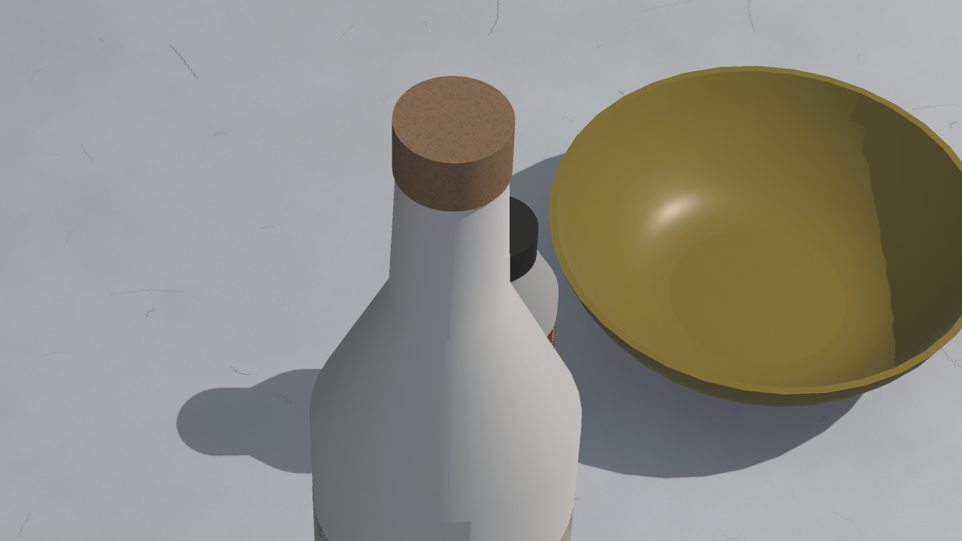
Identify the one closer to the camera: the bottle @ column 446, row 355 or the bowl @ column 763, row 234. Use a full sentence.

Of the bottle @ column 446, row 355 and the bowl @ column 763, row 234, the one in front from the camera's view is the bottle.

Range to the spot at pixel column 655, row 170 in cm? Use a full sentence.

Relative to the camera, the spot at pixel column 655, row 170 sits at a depth of 96.4 cm.

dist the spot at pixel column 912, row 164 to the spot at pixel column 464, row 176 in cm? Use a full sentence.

Going straight from the spot at pixel column 912, row 164 to the spot at pixel column 464, row 176 covers 41.1 cm.

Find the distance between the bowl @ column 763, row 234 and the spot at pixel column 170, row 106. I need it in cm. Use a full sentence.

The spot at pixel column 170, row 106 lies at a distance from the bowl @ column 763, row 234 of about 25.3 cm.

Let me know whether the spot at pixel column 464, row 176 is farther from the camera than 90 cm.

Nope

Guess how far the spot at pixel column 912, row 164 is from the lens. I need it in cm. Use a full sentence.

From the viewpoint of this photo, the spot at pixel column 912, row 164 is 95.0 cm away.

